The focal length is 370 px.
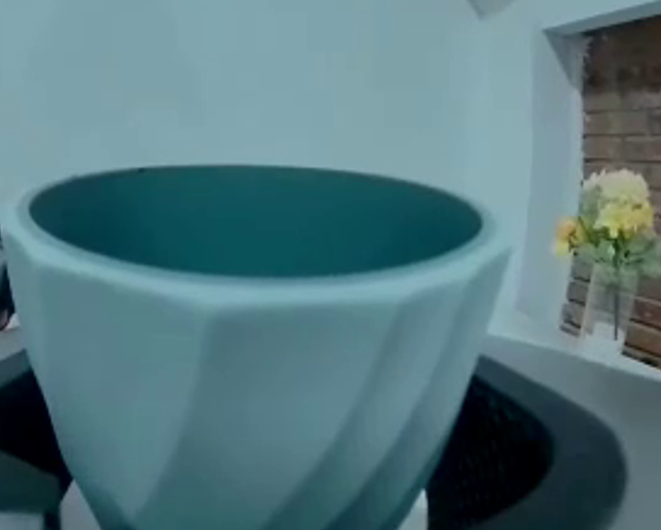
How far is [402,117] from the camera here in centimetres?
75.8

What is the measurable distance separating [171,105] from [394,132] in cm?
46.9

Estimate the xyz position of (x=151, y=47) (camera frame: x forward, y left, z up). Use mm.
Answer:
(488, 297, 351)

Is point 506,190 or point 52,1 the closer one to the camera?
point 52,1

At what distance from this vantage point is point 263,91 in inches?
23.80

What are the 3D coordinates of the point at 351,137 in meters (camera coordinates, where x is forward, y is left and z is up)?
(0.715, -0.047, 0.251)

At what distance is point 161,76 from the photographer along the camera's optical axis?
20.25 inches

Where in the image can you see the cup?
(258,356)

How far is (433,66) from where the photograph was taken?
76.0 cm

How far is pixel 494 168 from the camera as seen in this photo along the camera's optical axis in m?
0.846

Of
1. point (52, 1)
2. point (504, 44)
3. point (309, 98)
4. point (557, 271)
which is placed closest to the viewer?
point (52, 1)

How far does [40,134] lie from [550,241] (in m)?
1.095

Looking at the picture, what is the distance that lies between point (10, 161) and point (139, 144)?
226mm

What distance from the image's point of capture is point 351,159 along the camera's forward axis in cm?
72.9

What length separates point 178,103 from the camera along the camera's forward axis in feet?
1.784

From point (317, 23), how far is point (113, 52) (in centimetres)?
39.6

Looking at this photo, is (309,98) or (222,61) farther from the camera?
(309,98)

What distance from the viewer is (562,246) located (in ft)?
1.752
